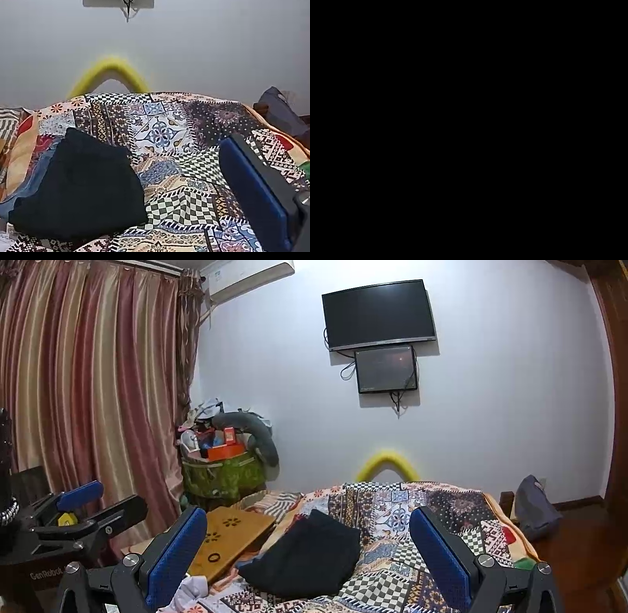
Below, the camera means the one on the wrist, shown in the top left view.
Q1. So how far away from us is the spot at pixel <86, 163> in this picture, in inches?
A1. Approx. 28.0 in.

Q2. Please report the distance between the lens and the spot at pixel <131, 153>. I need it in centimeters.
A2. Approx. 87.3 cm.

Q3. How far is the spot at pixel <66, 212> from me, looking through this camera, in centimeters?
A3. Approx. 56.9 cm.

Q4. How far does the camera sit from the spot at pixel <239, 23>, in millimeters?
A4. Approx. 1718 mm.

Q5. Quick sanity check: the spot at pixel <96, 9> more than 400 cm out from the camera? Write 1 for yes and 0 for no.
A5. 0

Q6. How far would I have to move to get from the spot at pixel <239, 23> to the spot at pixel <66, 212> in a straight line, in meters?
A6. Approx. 1.590 m.

